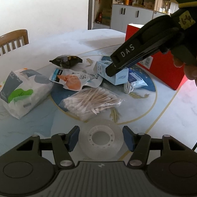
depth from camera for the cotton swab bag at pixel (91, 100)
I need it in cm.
About 18.5 cm.
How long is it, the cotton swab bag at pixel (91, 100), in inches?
Looks like 3.2 in.
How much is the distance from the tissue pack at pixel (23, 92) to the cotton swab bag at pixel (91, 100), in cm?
Best guess: 11.9 cm.
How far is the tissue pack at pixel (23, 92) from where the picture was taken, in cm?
I'd say 17.2 cm.
